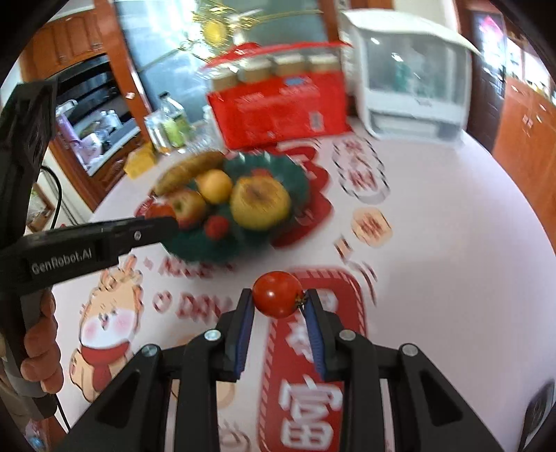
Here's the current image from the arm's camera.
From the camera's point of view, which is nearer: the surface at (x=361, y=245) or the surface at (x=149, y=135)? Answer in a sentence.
When the surface at (x=361, y=245) and the surface at (x=149, y=135) are compared by distance to the camera, the closer is the surface at (x=361, y=245).
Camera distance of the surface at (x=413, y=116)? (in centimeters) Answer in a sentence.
From where the picture was taken, the surface at (x=413, y=116) is about 30.9 centimetres away.
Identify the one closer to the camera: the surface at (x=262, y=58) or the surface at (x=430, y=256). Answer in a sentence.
Depth-wise, of the surface at (x=262, y=58) and the surface at (x=430, y=256), the nearer is the surface at (x=430, y=256).
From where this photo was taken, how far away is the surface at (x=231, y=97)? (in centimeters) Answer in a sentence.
Along the camera's viewing axis, the surface at (x=231, y=97) is 35.0 centimetres out.
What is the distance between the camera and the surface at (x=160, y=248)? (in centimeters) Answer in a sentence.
The range from the camera to the surface at (x=160, y=248) is 30.6 centimetres.
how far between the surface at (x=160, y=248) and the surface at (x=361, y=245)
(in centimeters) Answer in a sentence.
The real-world distance between the surface at (x=160, y=248) and the surface at (x=361, y=245) is approximately 29.9 centimetres.
